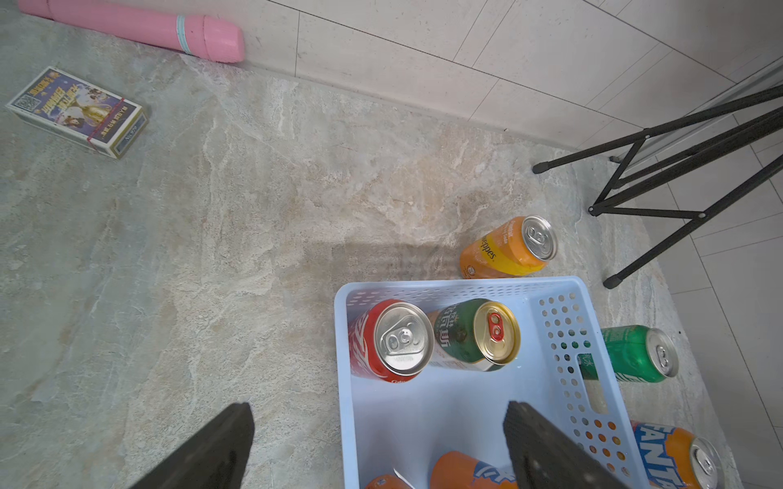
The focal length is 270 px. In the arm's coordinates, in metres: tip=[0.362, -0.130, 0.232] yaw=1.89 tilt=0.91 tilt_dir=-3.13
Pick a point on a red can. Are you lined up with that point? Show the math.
Red can: pixel (390, 339)
Spot straight below the gripper: (306, 386)
Offset right in the picture ≈ 0.048 m
Offset up in the picture ≈ 0.035 m
Picture right, in the arm's axes = (cos(yaw), sin(yaw)) = (cos(1.89), sin(1.89)) = (-0.314, 0.949)
Picture up, in the arm's axes = (-sin(yaw), cos(yaw)) = (-0.949, -0.314)
Move = offset right * picture right + offset up * picture up = 0.048 * (-0.314, 0.949) + 0.035 * (-0.949, -0.314) = (-0.048, 0.035) m
Target = tip + move = (0.362, -0.130) + (-0.048, 0.035) = (0.314, -0.095) m
Distance to move = sqrt((-0.048)^2 + 0.035^2) = 0.059 m
Lined up (within 0.02 m)? 0.059 >= 0.02, so no
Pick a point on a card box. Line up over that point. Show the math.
Card box: pixel (80, 113)
Spot straight below the gripper: (306, 386)
Offset right in the picture ≈ -0.244 m
Offset up in the picture ≈ 0.239 m
Picture right, in the arm's axes = (cos(yaw), sin(yaw)) = (cos(1.89), sin(1.89)) = (-0.314, 0.949)
Picture up, in the arm's axes = (-sin(yaw), cos(yaw)) = (-0.949, -0.314)
Move = offset right * picture right + offset up * picture up = -0.244 * (-0.314, 0.949) + 0.239 * (-0.949, -0.314) = (-0.150, -0.307) m
Target = tip + move = (0.362, -0.130) + (-0.150, -0.307) = (0.212, -0.437) m
Distance to move = sqrt((-0.150)^2 + (-0.307)^2) = 0.342 m
Lined up to begin with (within 0.02 m)? 0.342 >= 0.02, so no
